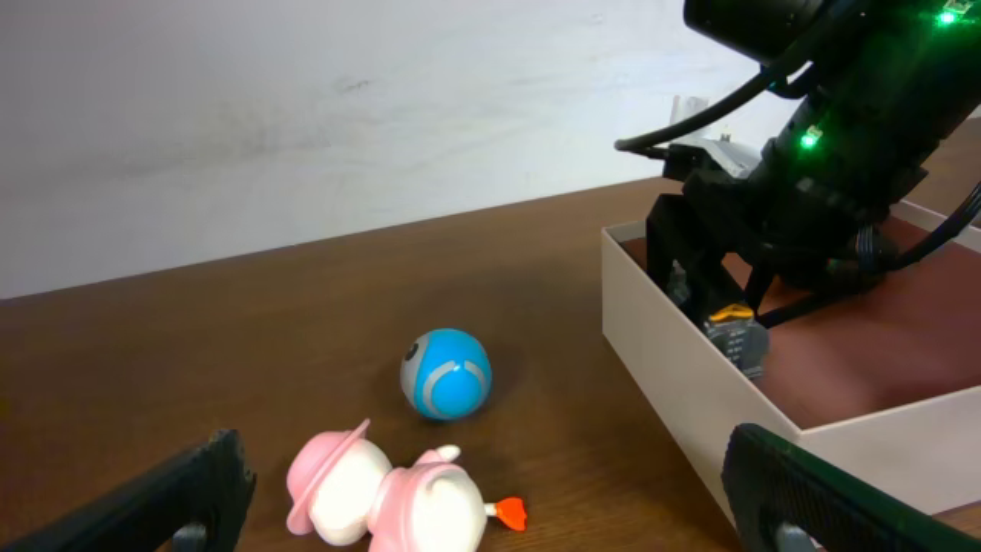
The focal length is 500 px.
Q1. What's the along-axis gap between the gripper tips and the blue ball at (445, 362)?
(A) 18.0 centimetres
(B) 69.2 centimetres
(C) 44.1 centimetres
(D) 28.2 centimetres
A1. (A)

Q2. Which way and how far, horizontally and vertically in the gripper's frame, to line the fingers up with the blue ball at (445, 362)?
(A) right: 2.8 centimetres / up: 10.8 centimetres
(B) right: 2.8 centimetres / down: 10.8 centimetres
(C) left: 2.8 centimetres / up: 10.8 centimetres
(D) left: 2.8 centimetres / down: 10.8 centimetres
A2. (D)

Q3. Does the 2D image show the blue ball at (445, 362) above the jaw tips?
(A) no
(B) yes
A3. (B)

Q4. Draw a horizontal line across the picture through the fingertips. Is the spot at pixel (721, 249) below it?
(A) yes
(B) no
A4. (B)

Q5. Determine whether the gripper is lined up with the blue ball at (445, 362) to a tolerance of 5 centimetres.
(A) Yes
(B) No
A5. (B)

